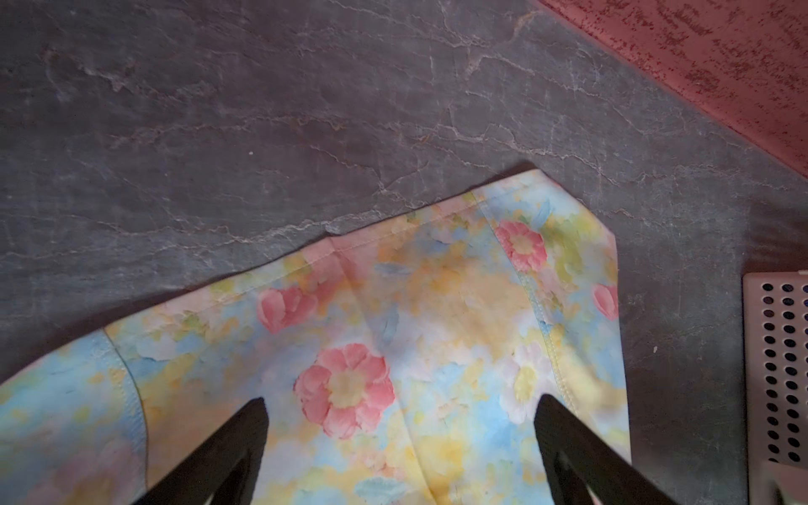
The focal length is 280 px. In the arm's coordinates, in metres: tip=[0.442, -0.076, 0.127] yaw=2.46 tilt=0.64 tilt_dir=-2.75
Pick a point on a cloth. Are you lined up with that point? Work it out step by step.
Cloth: pixel (402, 337)
Spot straight below the gripper: (357, 353)
Gap right in the image ≈ 0.028 m
Gap up in the image ≈ 0.006 m
Image right, in the arm's axes = (cos(yaw), sin(yaw)) = (cos(2.46), sin(2.46)) = (-0.777, 0.630)
Image up, in the arm's axes = (-sin(yaw), cos(yaw)) = (-0.630, -0.777)
Move = gap right × image right + gap up × image up = 0.028 × (-0.777, 0.630) + 0.006 × (-0.630, -0.777) = (-0.026, 0.013) m
Goal = tip + move = (0.442, -0.076) + (-0.026, 0.013) = (0.416, -0.063) m
Length of the move = √((-0.026)² + 0.013²) = 0.029 m
Lined up (within 0.02 m)? 0.029 ≥ 0.02, so no
